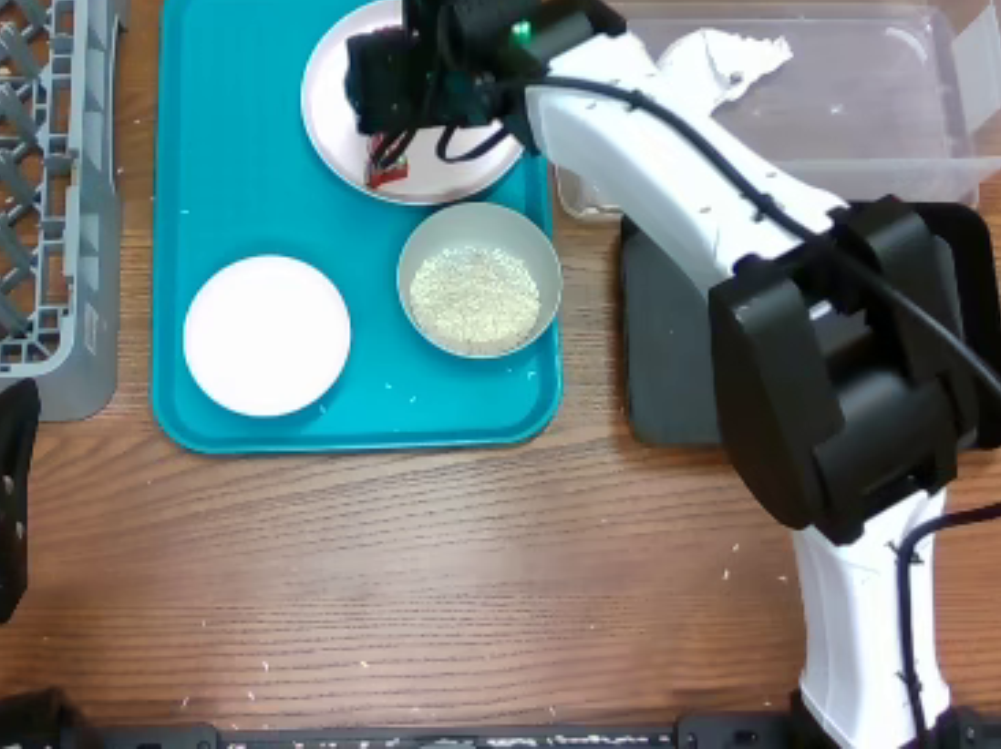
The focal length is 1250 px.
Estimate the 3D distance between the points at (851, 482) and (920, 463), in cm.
3.9
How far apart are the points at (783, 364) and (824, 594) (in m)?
0.167
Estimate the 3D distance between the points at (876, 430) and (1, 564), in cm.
35.4
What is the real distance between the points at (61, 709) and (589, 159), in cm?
42.8
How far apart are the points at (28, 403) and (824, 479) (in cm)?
32.3
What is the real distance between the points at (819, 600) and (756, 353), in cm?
18.8
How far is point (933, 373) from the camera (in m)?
0.524
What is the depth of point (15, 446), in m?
0.454
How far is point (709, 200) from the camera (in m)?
0.550
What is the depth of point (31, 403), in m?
0.459
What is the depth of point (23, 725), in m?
0.681
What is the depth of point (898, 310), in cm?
51.2
